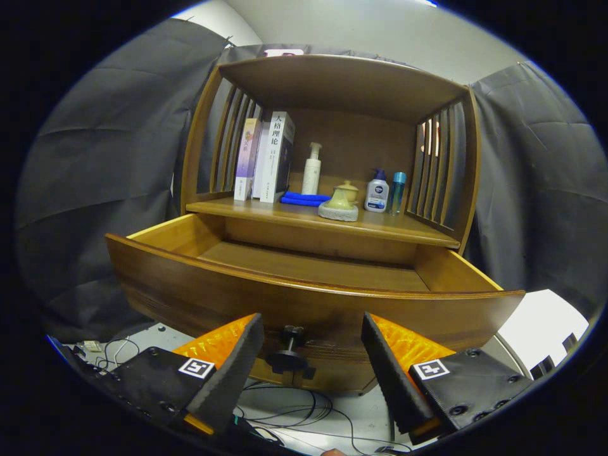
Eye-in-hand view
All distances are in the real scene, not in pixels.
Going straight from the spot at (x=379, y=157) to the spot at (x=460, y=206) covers 37.3 cm.
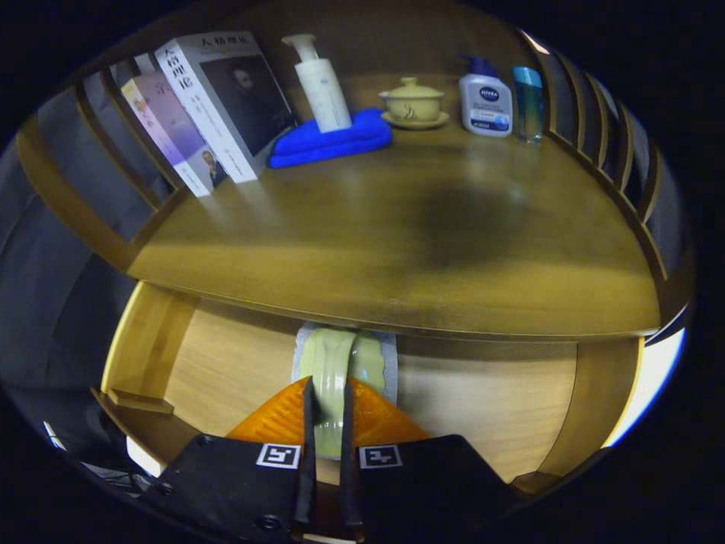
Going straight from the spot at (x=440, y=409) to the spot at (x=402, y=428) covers 13.9 cm.
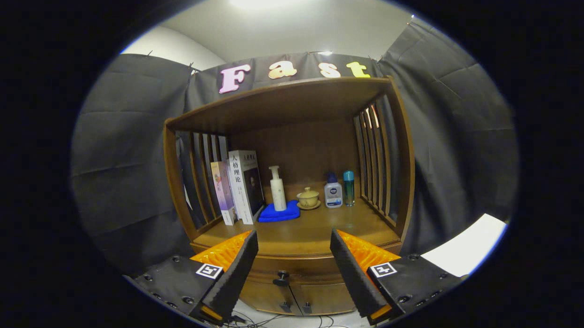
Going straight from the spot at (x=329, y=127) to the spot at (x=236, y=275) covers 60.6 cm.
